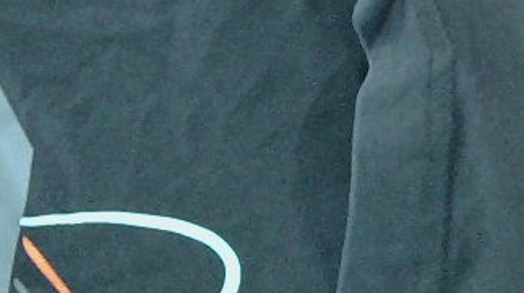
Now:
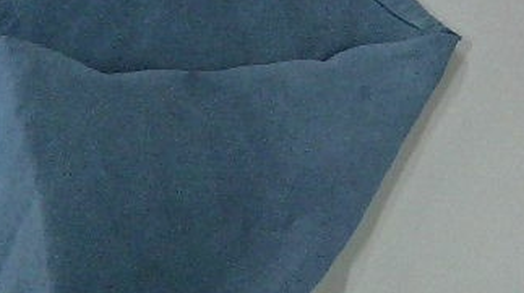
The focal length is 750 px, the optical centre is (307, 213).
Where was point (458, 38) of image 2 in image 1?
out of view
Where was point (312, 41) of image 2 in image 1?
out of view
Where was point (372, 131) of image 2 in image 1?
out of view
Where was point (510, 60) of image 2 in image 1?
out of view
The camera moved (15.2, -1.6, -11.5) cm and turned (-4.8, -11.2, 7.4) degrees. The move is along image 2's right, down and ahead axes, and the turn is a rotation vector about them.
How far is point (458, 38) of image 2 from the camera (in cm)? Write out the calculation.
Same point in image 1: out of view, so can't triangulate
Estimated depth ≈ 31.5 cm
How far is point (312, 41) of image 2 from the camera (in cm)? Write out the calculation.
Same point in image 1: out of view, so can't triangulate
Estimated depth ≈ 32.1 cm
